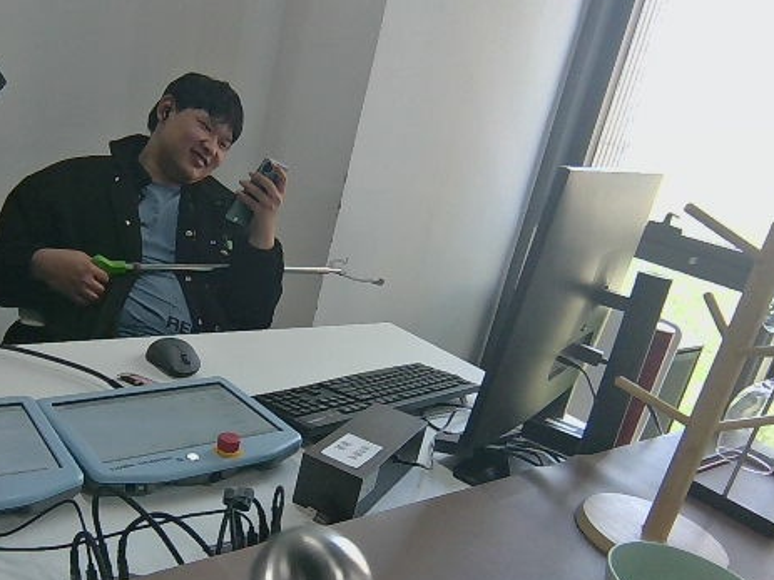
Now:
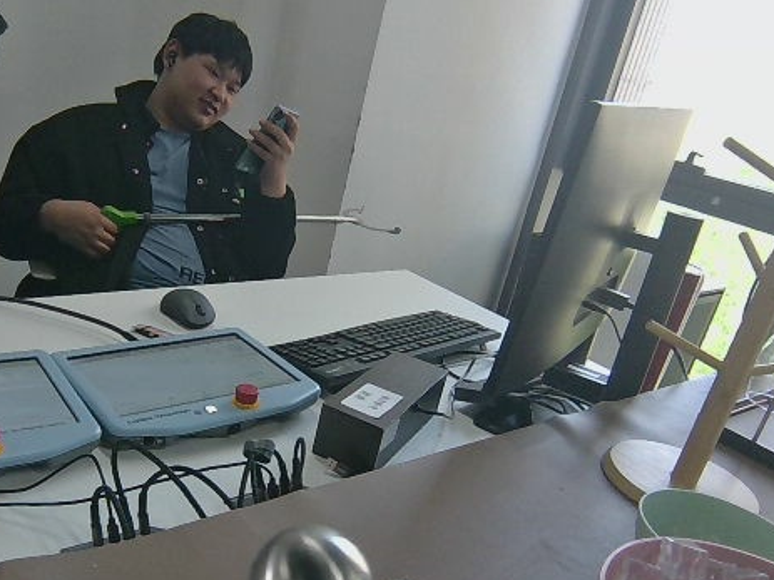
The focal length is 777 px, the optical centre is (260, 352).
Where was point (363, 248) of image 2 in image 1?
[348, 299]
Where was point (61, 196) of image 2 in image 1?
[52, 245]
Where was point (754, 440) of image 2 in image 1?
[725, 495]
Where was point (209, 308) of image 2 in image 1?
[195, 357]
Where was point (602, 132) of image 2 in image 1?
[572, 196]
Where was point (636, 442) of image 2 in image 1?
[609, 495]
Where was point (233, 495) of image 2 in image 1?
[211, 543]
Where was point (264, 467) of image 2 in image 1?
[244, 515]
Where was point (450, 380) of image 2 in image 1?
[430, 431]
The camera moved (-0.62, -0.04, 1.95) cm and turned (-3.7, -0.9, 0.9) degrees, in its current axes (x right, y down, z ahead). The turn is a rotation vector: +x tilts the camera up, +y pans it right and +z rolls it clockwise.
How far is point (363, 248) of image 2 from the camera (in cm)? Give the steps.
In image 1: (348, 299)
Lens distortion: small
Without the rotation = (348, 299) rotated by (3.7, 0.9, -0.9) degrees = (360, 247)
Disparity in x = 360 - 363 = -3 px, too small to triangulate
Estimated depth ≈ 243.3 cm
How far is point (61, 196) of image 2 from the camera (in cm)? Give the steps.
In image 1: (52, 245)
Lens distortion: small
Without the rotation = (52, 245) rotated by (3.7, 0.9, -0.9) degrees = (61, 197)
Disparity in y = 197 - 196 = 1 px, too small to triangulate
Estimated depth ≈ 164.0 cm
